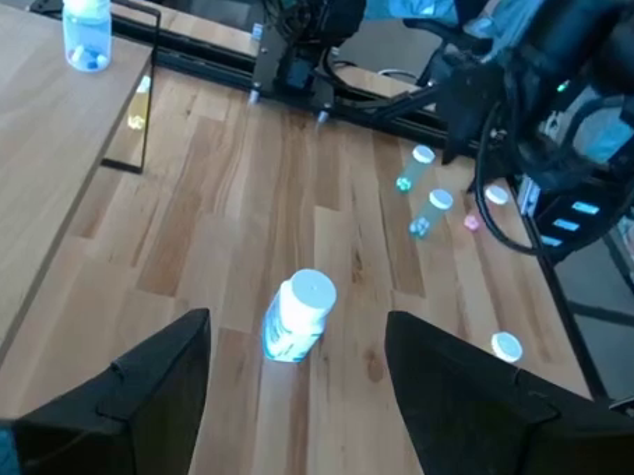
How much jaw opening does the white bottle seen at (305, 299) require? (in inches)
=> Maybe 2.0 inches.
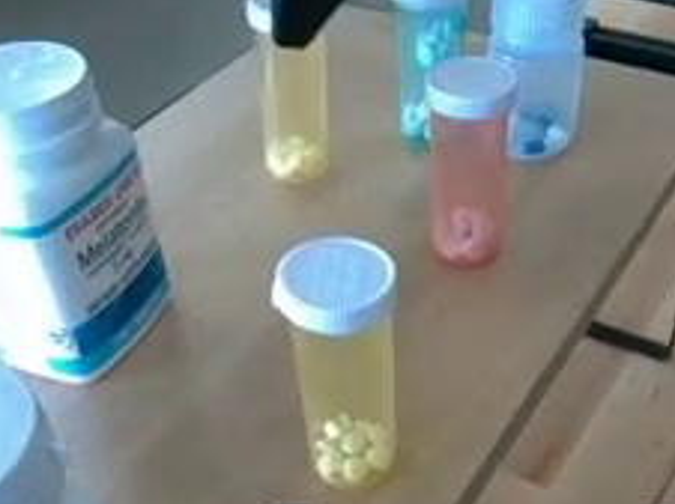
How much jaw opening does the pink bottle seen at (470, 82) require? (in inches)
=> Maybe 0.9 inches.
